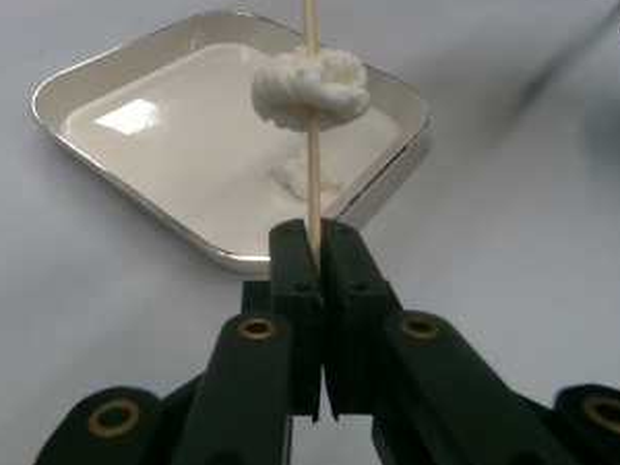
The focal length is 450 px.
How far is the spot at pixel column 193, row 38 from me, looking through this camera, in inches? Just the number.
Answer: 10.1
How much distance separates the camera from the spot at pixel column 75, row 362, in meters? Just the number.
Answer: 0.133
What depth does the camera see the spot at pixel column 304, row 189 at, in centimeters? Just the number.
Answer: 19.0
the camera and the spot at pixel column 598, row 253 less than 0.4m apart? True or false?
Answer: True
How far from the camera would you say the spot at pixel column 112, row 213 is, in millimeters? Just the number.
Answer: 174
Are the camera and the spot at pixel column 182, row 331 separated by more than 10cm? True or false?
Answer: True
